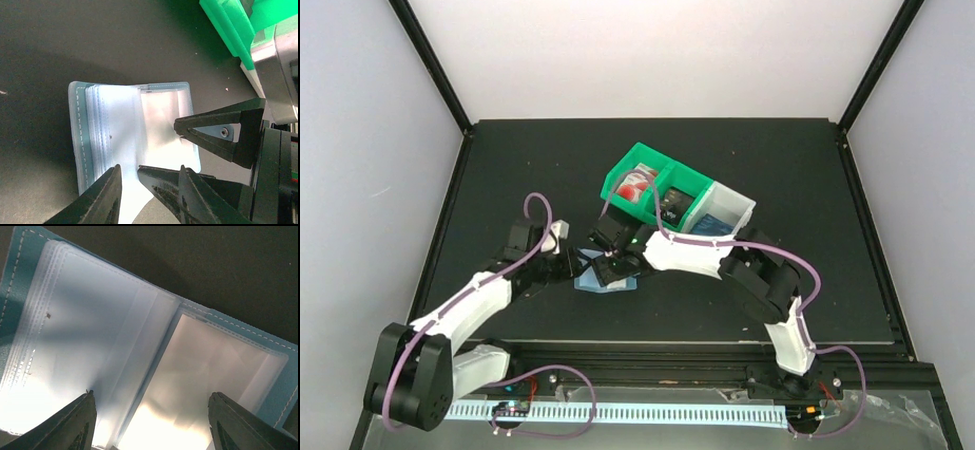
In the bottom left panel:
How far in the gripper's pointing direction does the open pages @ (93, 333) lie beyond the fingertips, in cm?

1.4

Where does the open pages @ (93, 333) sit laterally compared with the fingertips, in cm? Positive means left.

3.1

